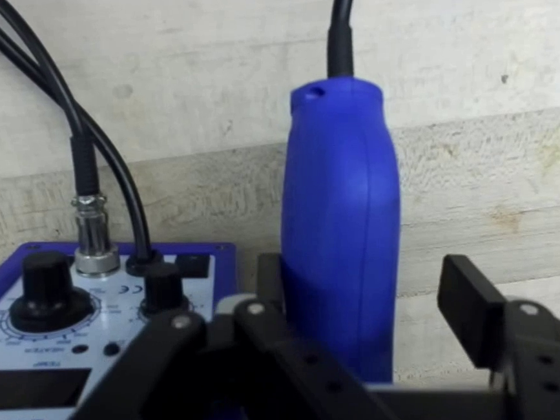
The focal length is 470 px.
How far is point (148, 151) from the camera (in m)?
0.218
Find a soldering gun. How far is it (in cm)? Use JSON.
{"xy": [341, 187], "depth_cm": 14.0}
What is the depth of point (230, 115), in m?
0.216
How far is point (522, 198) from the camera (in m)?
0.246
